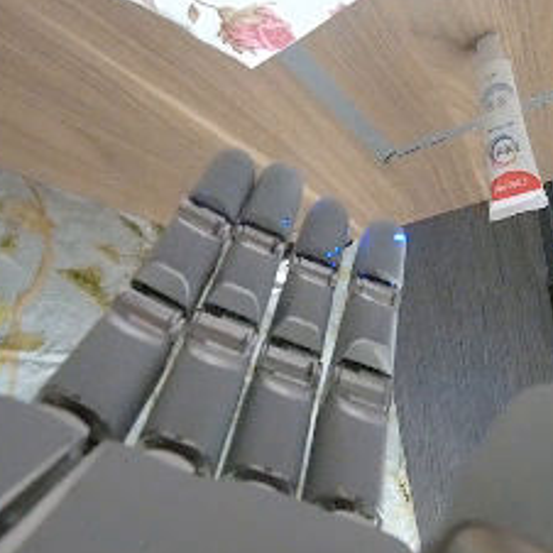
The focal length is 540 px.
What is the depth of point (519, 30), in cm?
39.1
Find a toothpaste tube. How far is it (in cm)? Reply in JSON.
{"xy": [497, 140], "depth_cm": 38.4}
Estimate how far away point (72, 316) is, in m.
0.450
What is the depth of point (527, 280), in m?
1.835
